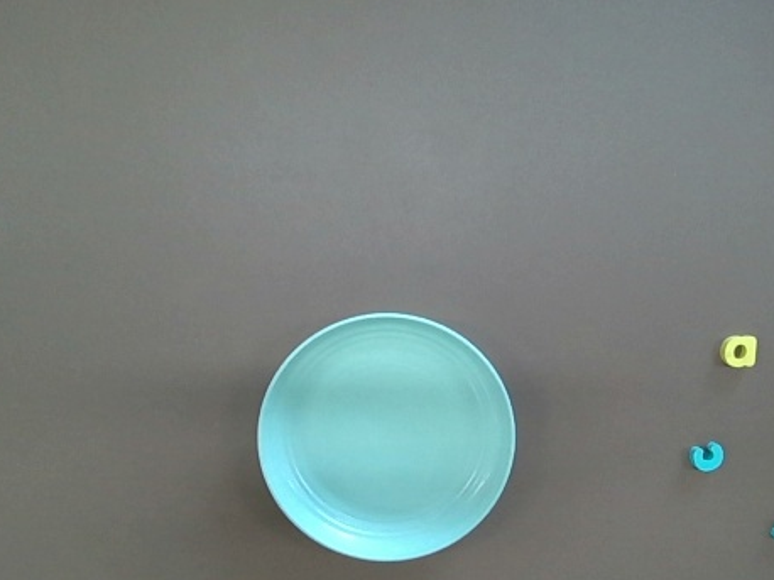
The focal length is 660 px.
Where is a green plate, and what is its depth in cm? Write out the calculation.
Pixel: (387, 437)
Opposite edges: (259, 437), (514, 437)
Size in pixels = 514 − 259 = 255 px
True size ≈ 19.7 cm
Depth = focal length × true size ÷ size in pixels = 660 × 19.7 ÷ 255 = 51.0 cm
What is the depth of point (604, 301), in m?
0.509
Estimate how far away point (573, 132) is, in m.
0.482
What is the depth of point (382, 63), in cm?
46.9
